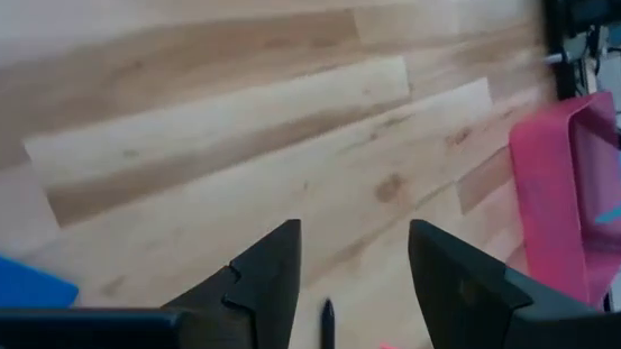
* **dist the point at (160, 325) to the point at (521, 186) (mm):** 509
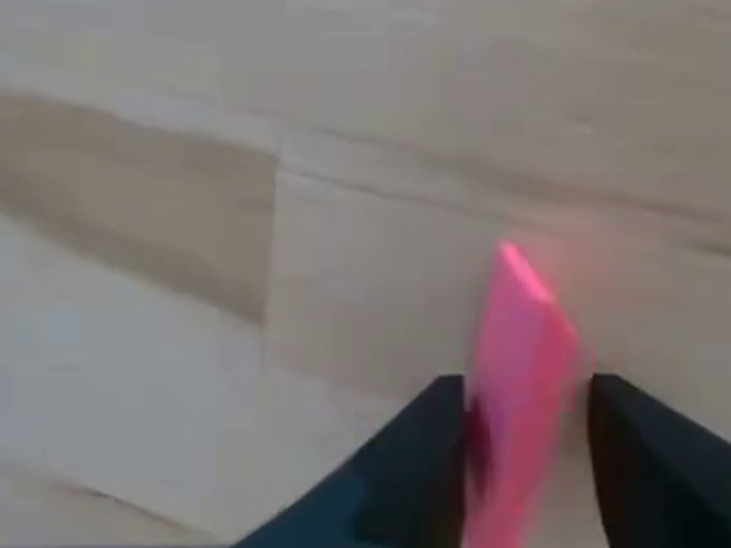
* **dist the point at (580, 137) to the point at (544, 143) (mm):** 5
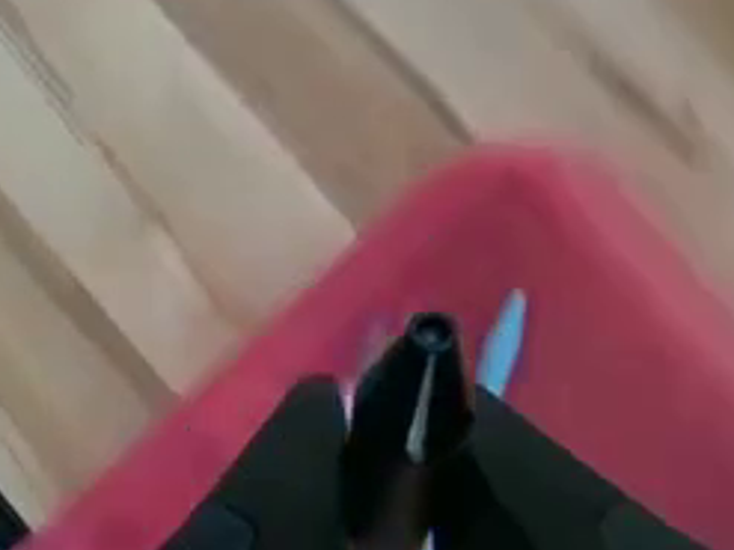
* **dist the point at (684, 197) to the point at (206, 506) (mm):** 191
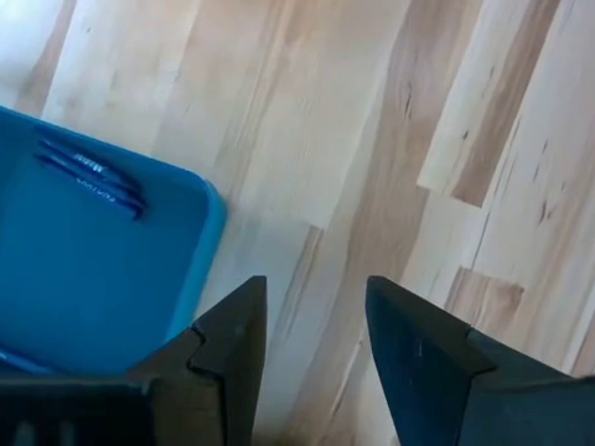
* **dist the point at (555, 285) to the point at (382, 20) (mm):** 207
